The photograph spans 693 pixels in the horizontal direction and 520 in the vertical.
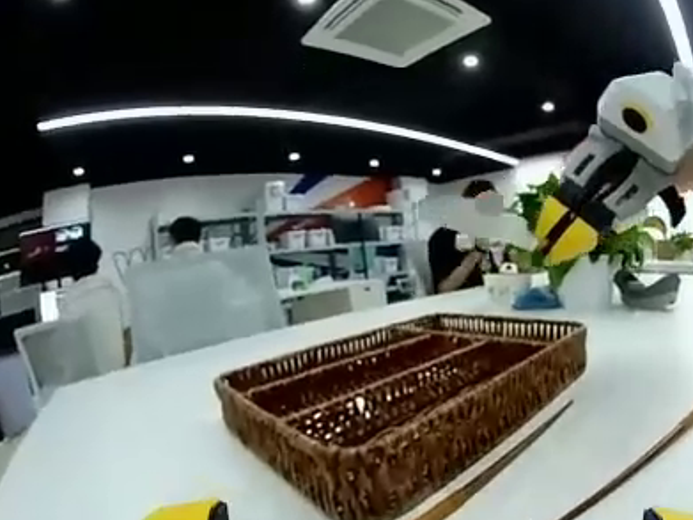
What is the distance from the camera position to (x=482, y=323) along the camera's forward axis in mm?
485

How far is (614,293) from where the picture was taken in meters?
0.749

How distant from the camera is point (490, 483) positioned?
188 mm

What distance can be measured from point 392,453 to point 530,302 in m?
0.745

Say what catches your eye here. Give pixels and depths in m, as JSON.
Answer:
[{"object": "woven wicker tray", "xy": [404, 409], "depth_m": 0.295}]

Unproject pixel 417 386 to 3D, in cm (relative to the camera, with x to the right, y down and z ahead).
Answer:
(6.0, 10.9, 30.7)

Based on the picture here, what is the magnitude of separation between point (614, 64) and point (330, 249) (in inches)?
144.68

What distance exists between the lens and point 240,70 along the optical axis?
9.381 ft

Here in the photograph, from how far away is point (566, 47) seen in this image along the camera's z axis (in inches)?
97.39

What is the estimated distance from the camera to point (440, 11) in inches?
78.57

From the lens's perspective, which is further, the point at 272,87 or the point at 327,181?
the point at 327,181

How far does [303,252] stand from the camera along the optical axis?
14.691 ft

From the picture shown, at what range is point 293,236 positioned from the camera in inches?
176.32

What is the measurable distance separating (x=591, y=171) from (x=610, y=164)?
19mm

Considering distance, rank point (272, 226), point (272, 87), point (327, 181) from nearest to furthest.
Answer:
point (272, 87) → point (272, 226) → point (327, 181)

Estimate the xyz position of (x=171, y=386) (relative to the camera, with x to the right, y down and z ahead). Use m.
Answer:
(-0.298, 0.185, 0.543)

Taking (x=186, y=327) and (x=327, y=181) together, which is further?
(x=327, y=181)

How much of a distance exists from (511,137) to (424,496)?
208.72 inches
